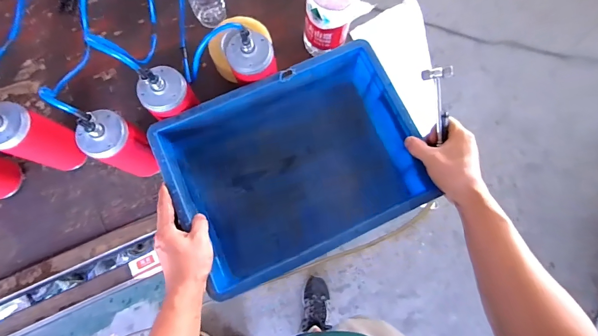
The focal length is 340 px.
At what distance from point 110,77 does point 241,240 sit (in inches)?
17.69

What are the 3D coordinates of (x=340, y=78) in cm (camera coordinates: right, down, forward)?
(7.8, -16.7, 62.4)

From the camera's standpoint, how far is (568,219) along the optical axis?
1424mm

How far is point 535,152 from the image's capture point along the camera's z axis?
1.496m

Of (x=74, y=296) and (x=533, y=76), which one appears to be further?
(x=533, y=76)

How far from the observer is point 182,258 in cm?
46.0

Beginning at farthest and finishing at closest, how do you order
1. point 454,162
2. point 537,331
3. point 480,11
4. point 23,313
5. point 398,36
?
point 480,11
point 398,36
point 23,313
point 454,162
point 537,331

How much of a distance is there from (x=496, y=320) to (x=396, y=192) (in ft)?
0.873

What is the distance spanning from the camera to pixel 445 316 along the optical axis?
4.396ft

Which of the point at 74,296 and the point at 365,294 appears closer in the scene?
the point at 74,296

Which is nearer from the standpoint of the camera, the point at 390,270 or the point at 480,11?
the point at 390,270

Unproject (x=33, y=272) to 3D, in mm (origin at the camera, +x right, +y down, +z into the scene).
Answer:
(-501, 196, 632)

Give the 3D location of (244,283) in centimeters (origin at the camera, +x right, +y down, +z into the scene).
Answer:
(-8.0, 17.0, 49.3)

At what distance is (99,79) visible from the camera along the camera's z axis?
2.292 feet

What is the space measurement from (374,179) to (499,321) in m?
0.298

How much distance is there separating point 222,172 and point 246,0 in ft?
1.383

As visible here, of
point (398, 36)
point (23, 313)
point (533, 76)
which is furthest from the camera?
point (533, 76)

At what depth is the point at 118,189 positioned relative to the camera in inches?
26.38

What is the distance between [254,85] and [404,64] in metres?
0.628

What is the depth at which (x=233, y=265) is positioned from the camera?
598 millimetres

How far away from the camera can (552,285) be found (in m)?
0.408

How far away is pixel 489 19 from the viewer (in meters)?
1.810

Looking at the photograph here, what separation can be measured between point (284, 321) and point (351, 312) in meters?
0.271
